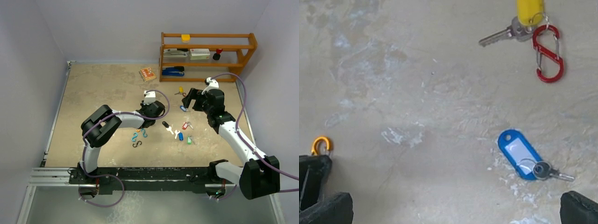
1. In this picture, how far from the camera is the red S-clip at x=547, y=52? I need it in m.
0.297
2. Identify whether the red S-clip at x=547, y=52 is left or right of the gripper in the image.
right
